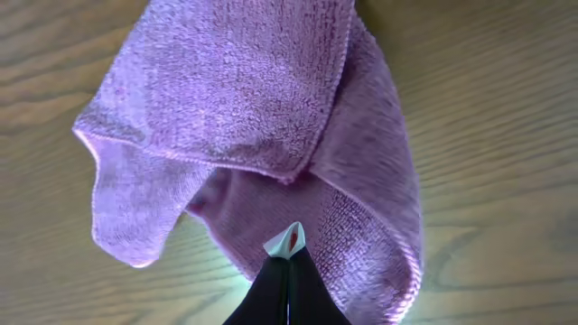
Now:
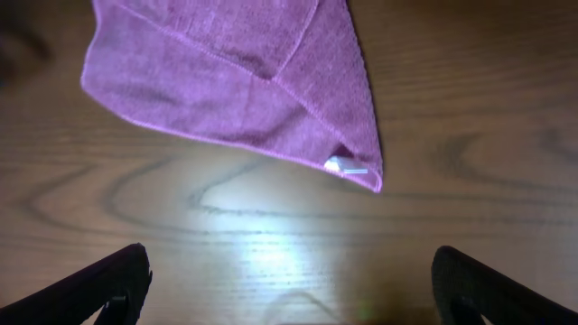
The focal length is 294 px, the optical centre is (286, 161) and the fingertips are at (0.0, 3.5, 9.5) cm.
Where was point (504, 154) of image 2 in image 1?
out of view
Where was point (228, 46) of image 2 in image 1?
[231, 146]
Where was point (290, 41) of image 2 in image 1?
[315, 111]
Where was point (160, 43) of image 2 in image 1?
[162, 166]
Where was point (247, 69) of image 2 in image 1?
[259, 168]
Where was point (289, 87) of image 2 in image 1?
[325, 171]
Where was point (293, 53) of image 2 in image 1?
[323, 126]
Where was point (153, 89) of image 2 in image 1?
[161, 222]
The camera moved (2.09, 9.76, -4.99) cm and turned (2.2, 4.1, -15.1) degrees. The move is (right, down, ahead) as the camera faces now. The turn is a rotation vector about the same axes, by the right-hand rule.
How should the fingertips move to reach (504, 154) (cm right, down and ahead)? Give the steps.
In image 1: out of view, so can't triangulate
Depth ≈ 24.1 cm
Right of the camera ≈ 18.1 cm
Down from the camera ≈ -0.5 cm
Offset = (right, down, depth) − fingertips = (18.1, -0.5, 24.1) − (0.0, 3.5, 9.5) = (18.1, -4.0, 14.6) cm
Is that point where the fingertips would close? no
